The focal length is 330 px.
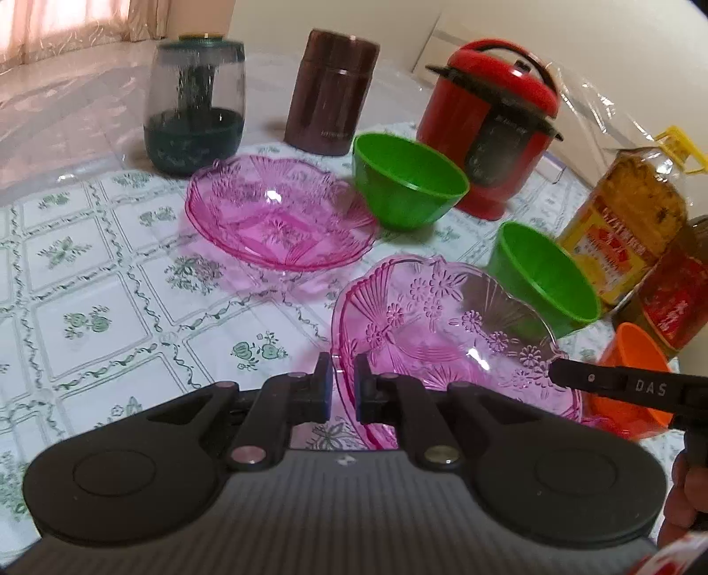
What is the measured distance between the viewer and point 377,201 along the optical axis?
1.189 feet

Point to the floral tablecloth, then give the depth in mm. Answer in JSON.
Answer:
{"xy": [102, 283], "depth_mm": 211}

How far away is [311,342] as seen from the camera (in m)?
0.24

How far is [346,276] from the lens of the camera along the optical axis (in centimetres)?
31.0

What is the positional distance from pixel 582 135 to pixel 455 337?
66.45 inches

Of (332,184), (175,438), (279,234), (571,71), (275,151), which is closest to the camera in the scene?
(175,438)

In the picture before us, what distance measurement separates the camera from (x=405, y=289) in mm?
231

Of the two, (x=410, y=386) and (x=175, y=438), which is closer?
(x=175, y=438)

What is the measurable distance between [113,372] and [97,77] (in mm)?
849

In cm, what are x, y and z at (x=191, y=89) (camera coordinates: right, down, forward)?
(-16.4, -20.3, 28.1)

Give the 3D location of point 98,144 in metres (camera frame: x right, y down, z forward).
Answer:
(-0.349, -0.192, 0.340)

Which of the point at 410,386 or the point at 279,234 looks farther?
the point at 279,234

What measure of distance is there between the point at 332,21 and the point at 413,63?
2.446 ft

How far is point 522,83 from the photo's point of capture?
0.36m

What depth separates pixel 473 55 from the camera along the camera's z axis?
386 mm

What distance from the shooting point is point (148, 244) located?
0.842ft

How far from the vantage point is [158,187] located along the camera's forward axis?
1.038 ft

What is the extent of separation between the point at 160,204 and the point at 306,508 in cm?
33.3
